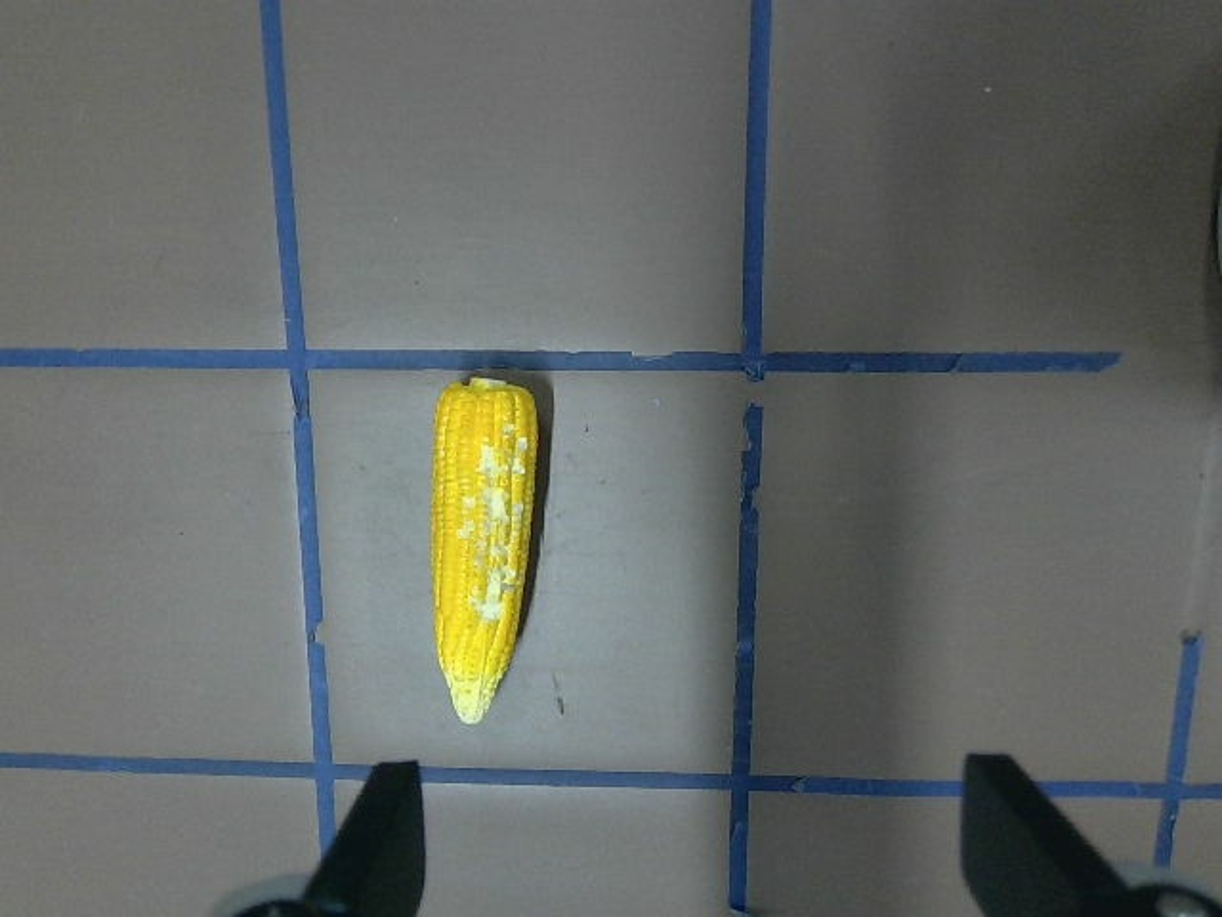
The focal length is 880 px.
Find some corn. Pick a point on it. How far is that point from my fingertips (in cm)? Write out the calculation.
Where the fingertips would meet: at (684, 779), depth ≈ 16.0 cm
Corn: at (485, 444), depth ≈ 42.8 cm
Ahead = object depth − fingertip depth = 42.8 − 16.0 = 26.8 cm
Right of the fingertips ≈ -7.7 cm
Down from the fingertips ≈ -6.5 cm
Total distance = √(ahead² + right² + down²) = √(26.8² + (-7.7)² + (-6.5)²) = 28.6 cm
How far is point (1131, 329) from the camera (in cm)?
44.4
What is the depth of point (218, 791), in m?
0.521
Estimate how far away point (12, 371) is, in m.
0.475
